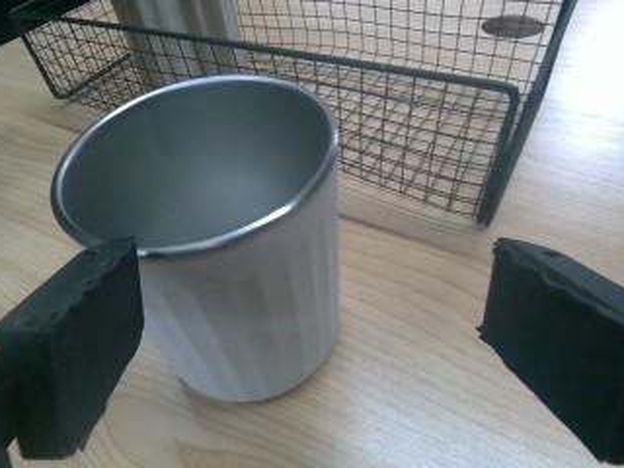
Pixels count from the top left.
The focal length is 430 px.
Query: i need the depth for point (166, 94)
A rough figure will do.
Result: 151 millimeters
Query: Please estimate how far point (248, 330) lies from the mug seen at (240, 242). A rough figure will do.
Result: 39 millimeters
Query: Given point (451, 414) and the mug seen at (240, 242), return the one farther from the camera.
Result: point (451, 414)
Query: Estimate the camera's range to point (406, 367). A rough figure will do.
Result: 180 millimeters
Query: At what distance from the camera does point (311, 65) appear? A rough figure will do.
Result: 369 millimeters
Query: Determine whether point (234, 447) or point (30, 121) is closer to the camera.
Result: point (234, 447)
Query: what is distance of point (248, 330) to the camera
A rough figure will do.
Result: 127 millimeters
